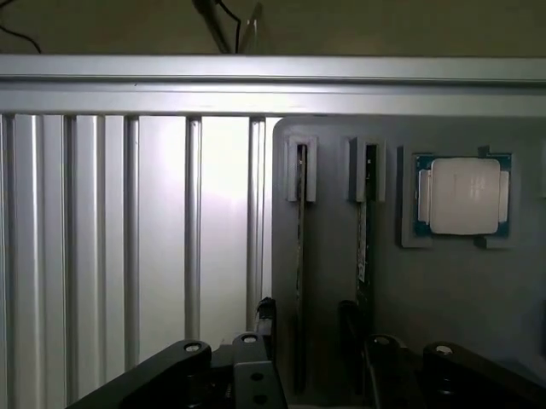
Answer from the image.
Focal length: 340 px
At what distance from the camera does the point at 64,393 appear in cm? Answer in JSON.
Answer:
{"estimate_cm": 21.9}
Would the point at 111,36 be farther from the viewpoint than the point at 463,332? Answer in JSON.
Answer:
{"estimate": true}
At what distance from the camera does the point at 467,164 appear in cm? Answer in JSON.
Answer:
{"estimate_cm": 18.1}
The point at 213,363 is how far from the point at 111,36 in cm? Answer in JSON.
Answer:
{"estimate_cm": 124.8}
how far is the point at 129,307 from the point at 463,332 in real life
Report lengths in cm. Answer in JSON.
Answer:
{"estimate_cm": 20.8}
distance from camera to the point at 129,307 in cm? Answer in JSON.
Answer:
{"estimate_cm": 21.7}
